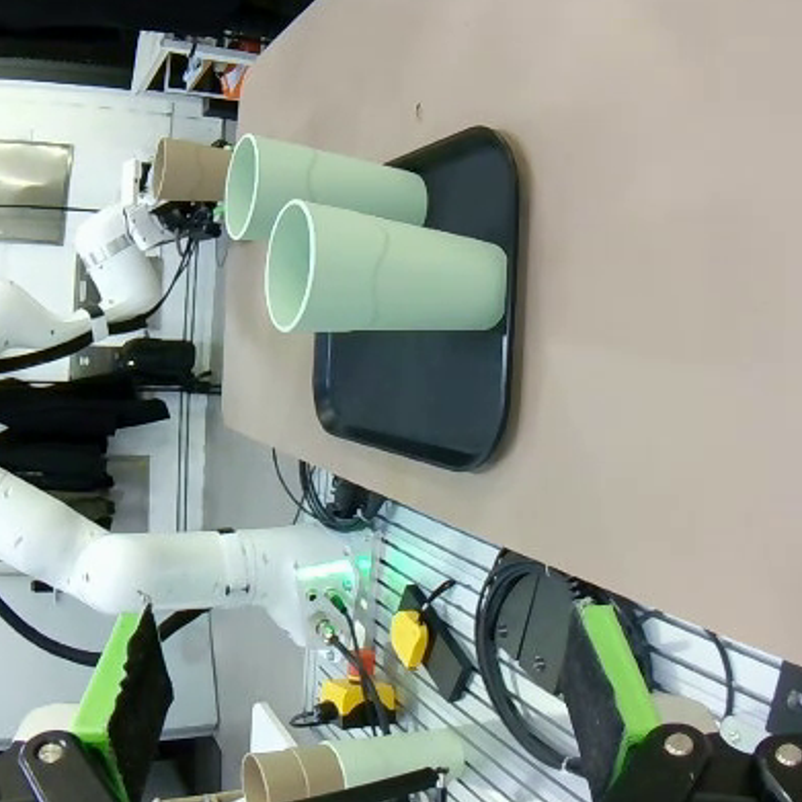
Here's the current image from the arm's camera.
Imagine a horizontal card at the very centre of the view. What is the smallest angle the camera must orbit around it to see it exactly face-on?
61 degrees
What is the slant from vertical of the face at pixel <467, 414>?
90 degrees
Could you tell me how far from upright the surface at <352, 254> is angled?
7 degrees
